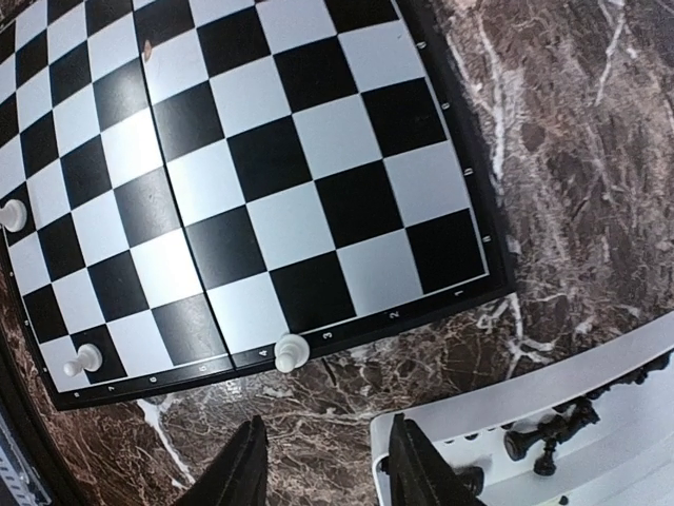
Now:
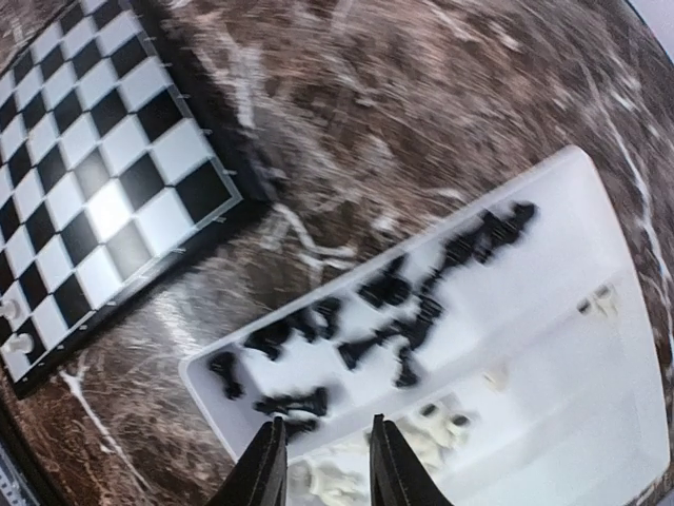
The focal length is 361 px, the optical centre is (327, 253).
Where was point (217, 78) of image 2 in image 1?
[475, 94]
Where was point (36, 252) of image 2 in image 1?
[132, 241]
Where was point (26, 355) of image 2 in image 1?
[86, 373]
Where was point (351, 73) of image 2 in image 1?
[603, 158]
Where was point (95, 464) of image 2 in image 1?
[154, 493]
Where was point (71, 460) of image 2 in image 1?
[118, 480]
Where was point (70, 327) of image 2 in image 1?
[176, 362]
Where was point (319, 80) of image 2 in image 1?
[576, 153]
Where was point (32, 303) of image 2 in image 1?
[110, 308]
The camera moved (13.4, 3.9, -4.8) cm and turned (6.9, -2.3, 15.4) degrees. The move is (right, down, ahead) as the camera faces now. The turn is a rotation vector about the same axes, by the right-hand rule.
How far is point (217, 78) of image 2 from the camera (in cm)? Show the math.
Same point in image 1: (475, 94)
Lens distortion: too large to triangulate
Depth by eye ≈ 21.9 cm
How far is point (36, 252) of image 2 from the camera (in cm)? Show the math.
Same point in image 1: (132, 241)
Lens distortion: too large to triangulate
Depth by eye ≈ 21.0 cm
